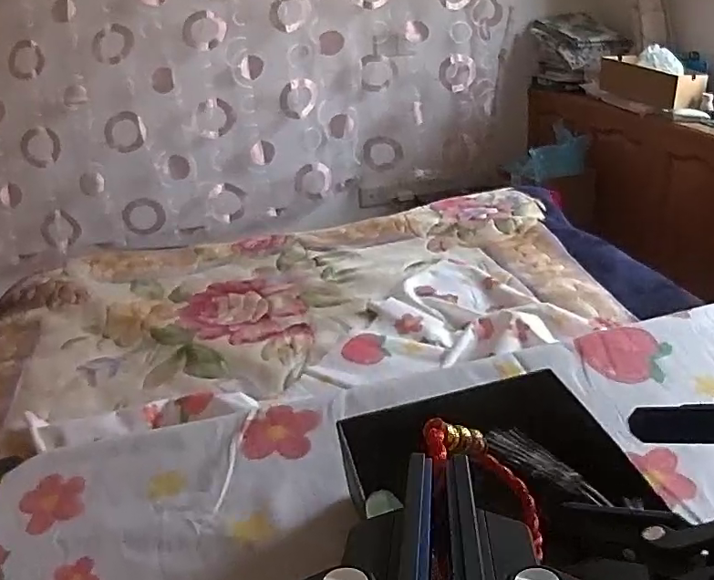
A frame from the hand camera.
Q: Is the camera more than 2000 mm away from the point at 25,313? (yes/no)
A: no
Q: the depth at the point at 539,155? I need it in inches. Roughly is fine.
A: approximately 72 in
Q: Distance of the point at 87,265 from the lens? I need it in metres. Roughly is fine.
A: approximately 1.26 m
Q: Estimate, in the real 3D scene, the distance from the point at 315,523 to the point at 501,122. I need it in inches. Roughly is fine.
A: approximately 85 in
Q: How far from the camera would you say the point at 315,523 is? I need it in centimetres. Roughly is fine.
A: approximately 30 cm
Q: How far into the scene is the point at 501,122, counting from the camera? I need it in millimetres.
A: approximately 2187 mm
